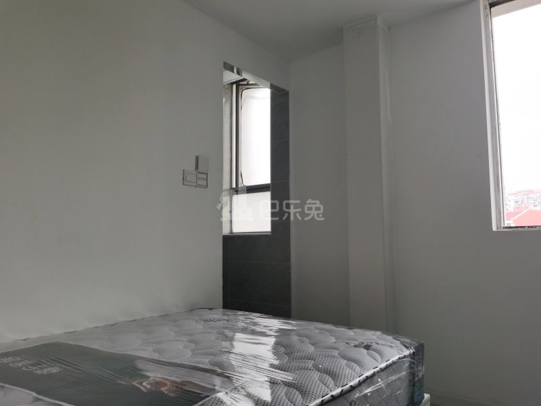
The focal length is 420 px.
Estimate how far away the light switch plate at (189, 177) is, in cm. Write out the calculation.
Edge pixels: (189, 169), (189, 186)
Actual size: about 9.1 cm
Size in pixels = 186 - 169 = 17 px
Depth = focal length * actual size / size in pixels = 420 * 9.1 / 17 = 224.8 cm
